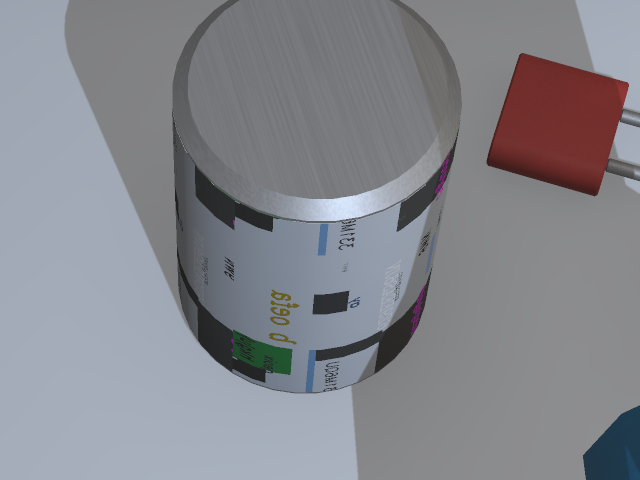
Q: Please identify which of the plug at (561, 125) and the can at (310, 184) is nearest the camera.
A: The can
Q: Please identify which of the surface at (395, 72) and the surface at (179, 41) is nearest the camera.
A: The surface at (395, 72)
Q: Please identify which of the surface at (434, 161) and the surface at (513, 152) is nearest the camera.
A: The surface at (434, 161)
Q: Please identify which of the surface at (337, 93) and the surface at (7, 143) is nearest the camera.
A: The surface at (337, 93)
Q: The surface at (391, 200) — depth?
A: 51.2 cm
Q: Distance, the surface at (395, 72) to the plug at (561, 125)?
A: 12.2 cm
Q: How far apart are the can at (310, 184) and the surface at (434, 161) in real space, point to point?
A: 3.2 cm
